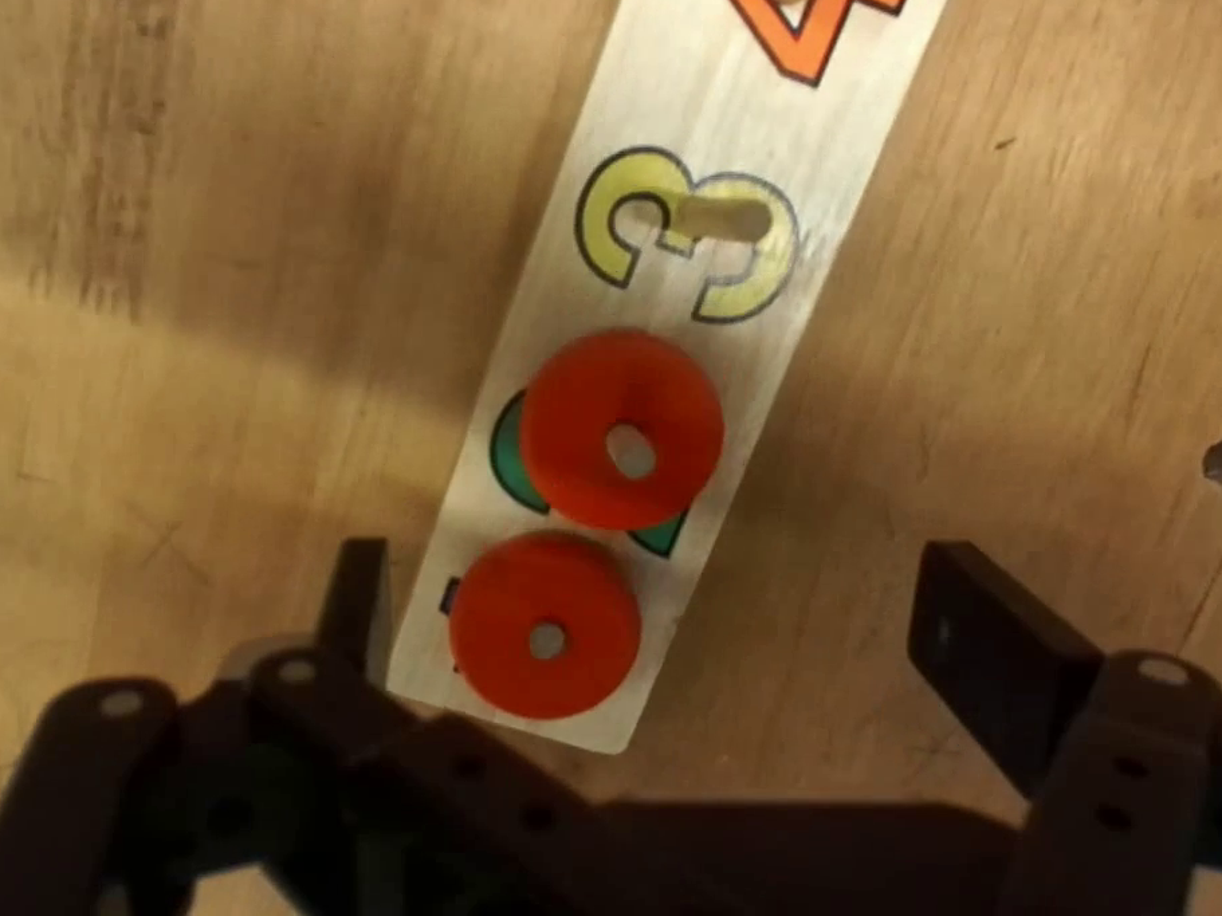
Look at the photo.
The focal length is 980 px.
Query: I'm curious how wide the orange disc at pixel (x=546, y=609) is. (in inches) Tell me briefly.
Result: Around 1.4 inches across.
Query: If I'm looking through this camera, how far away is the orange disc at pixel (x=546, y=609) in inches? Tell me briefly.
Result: Around 7.3 inches.
